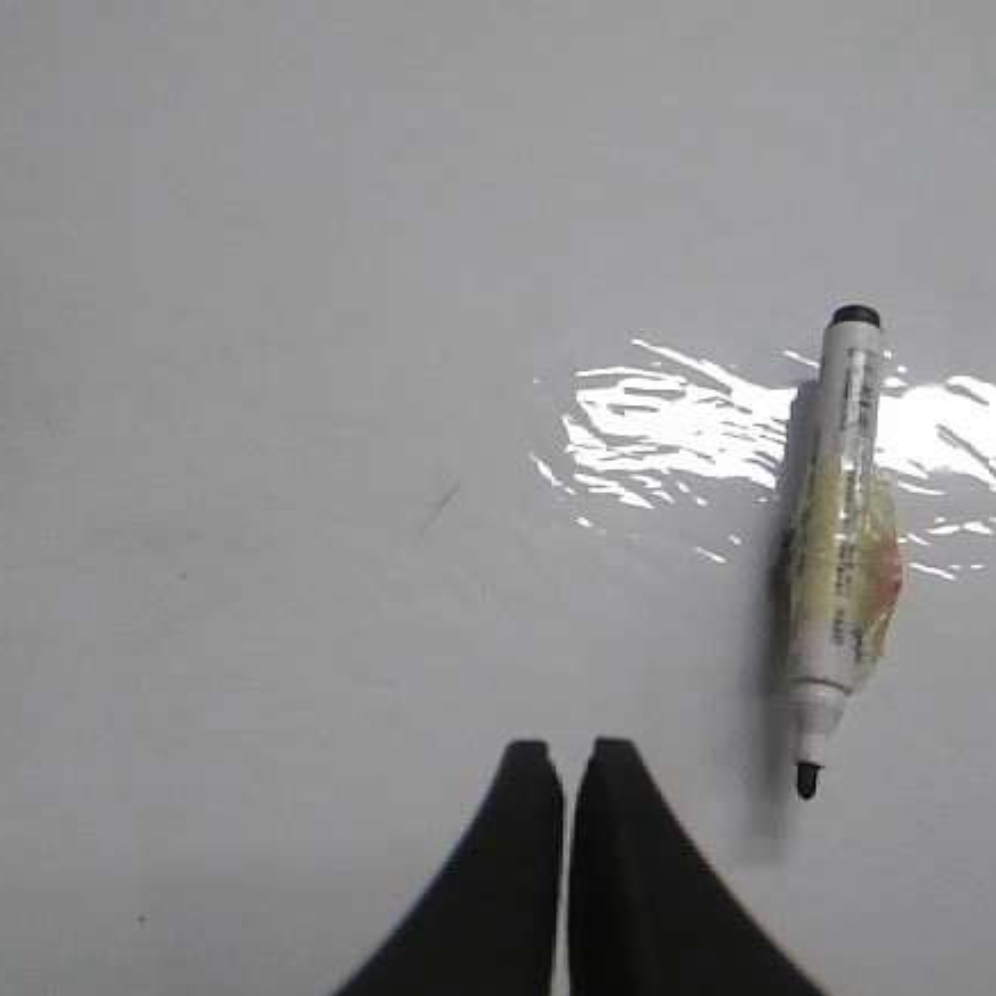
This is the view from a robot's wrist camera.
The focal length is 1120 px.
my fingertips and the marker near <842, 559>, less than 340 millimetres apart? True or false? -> true
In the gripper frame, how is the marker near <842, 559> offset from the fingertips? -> 68 millimetres right, 37 millimetres down, 153 millimetres forward
